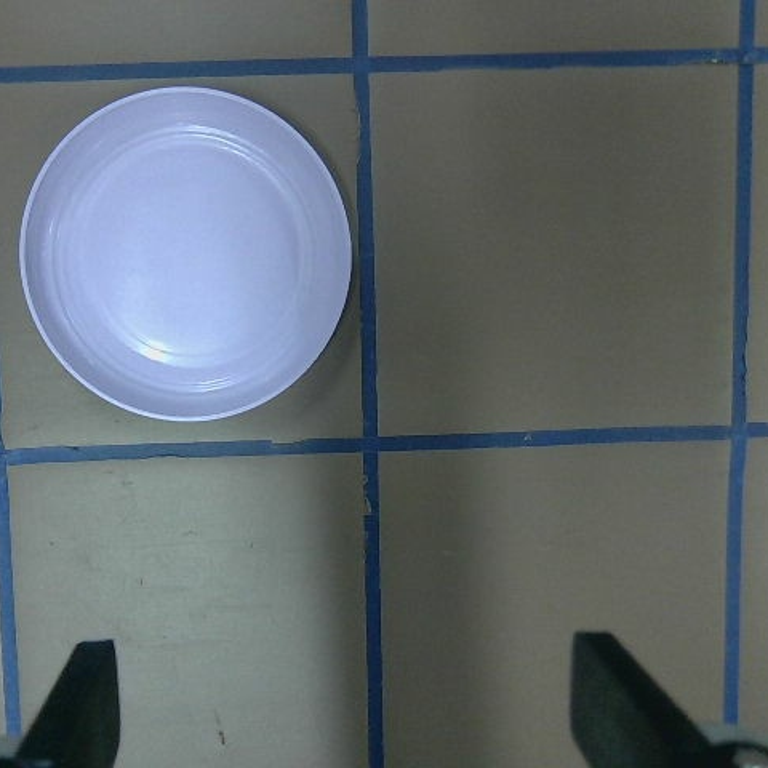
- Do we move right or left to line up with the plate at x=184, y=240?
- left
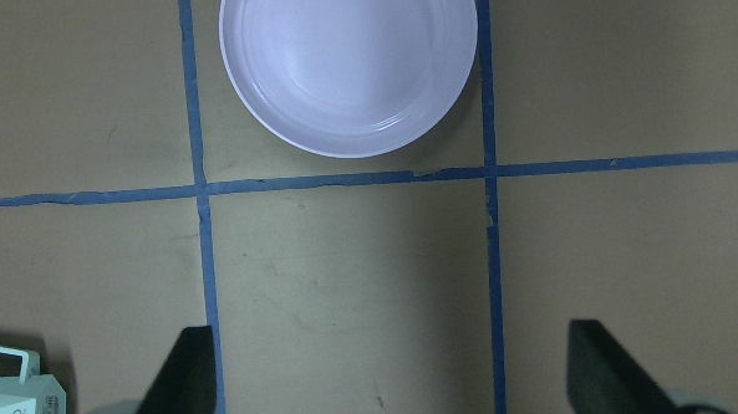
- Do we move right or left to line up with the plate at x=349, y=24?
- left
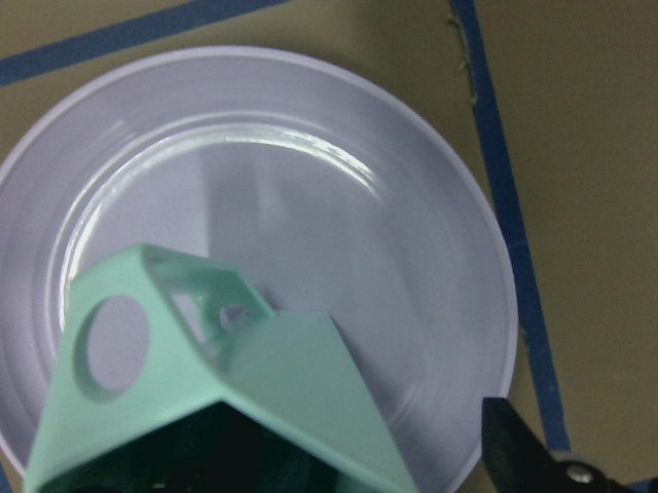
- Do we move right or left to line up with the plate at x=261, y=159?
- left
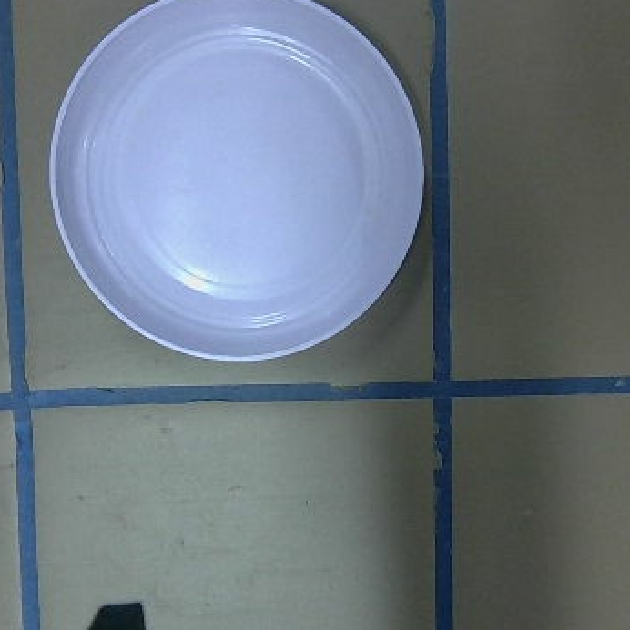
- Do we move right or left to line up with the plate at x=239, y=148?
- left
